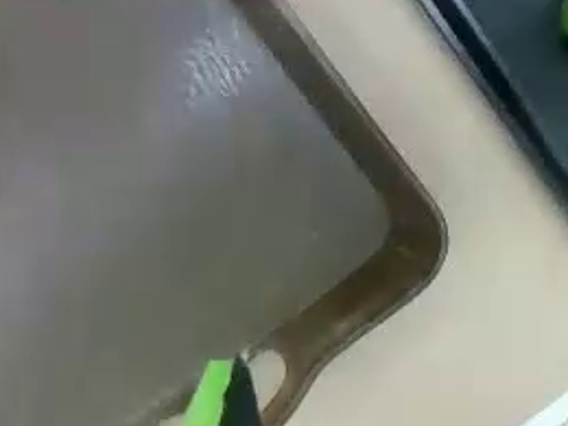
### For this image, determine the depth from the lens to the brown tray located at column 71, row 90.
About 345 millimetres

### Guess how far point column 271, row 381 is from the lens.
About 373 millimetres

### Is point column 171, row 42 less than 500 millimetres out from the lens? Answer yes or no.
Yes

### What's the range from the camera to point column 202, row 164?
About 355 millimetres

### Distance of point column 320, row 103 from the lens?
About 347 millimetres

